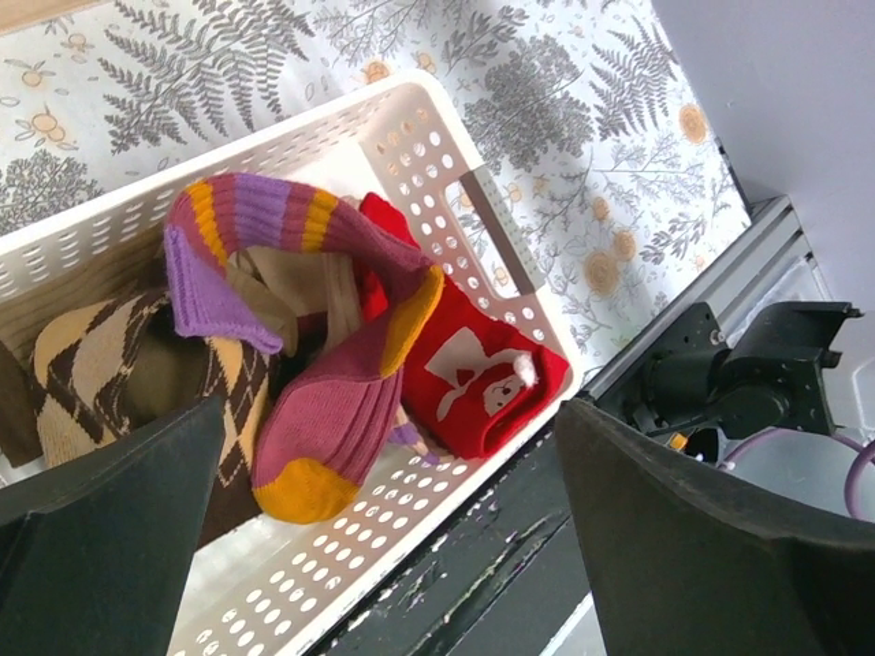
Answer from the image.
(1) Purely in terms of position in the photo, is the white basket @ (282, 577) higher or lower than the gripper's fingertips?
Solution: Lower
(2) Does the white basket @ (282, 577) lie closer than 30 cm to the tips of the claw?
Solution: Yes
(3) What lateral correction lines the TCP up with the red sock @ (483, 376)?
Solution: 5.2 cm right
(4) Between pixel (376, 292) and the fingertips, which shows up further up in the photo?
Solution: Pixel (376, 292)
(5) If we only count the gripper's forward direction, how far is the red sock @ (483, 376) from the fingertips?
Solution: 12.6 cm
